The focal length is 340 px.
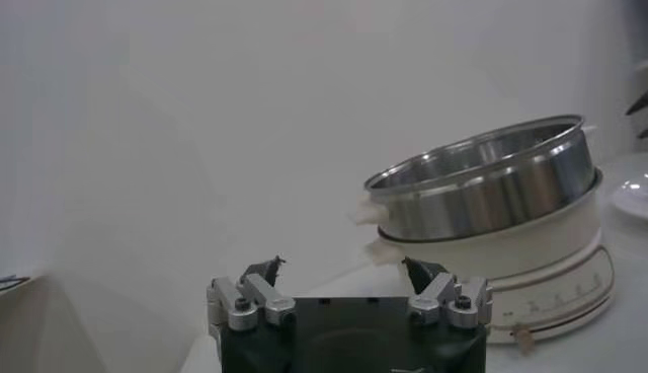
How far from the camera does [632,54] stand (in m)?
0.916

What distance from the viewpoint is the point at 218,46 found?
653 millimetres

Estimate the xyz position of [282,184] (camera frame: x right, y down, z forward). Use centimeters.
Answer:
(-8.7, -1.5, 71.1)

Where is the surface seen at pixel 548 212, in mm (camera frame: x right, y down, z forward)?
(230, 21, 340)

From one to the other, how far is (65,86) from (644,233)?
102.1 centimetres

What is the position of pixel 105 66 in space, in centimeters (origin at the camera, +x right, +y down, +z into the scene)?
(-40.5, -23.2, 61.3)

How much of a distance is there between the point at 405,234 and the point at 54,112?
65.3 centimetres

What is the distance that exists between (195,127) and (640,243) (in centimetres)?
78.3

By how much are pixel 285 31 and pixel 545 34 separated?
26.73 inches

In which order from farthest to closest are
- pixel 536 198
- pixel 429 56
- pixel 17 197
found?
pixel 429 56 → pixel 17 197 → pixel 536 198

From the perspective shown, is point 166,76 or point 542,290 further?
point 166,76

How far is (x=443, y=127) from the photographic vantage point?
2.607ft

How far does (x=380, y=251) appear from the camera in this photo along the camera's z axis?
45.3 centimetres

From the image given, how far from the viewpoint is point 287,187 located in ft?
2.341

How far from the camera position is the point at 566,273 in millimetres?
353

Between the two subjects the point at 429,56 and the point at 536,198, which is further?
the point at 429,56

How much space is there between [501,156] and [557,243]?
0.770 ft

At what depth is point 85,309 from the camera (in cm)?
65.3

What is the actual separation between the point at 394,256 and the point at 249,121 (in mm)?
417

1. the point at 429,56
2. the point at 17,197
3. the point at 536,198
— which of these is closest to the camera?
the point at 536,198

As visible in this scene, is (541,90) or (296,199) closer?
(296,199)

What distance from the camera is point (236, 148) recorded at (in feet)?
2.235

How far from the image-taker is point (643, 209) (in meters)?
0.580
